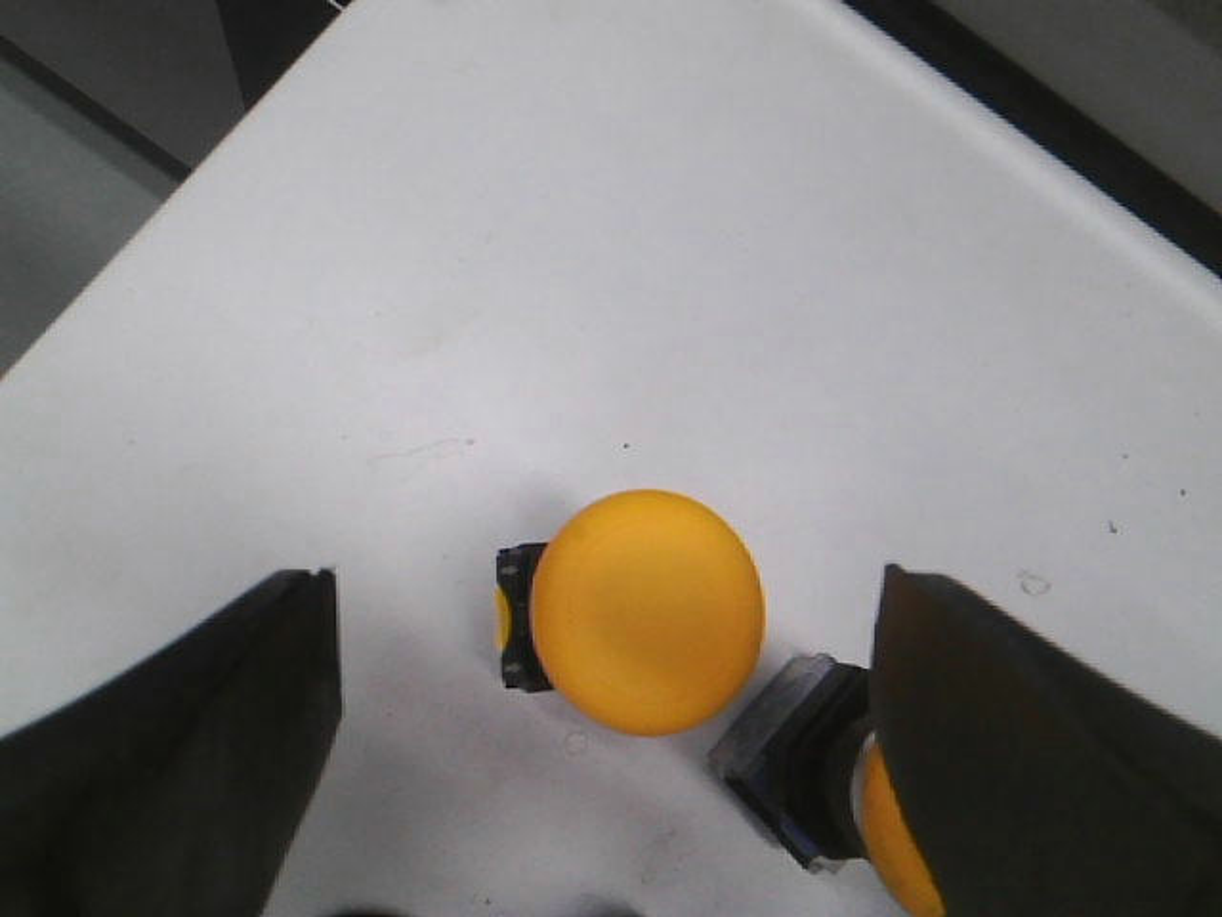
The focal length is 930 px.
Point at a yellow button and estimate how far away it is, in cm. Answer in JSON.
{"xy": [648, 612], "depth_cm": 15.0}
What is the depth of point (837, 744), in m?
0.18
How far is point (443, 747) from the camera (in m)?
0.20
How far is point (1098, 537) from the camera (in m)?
0.26
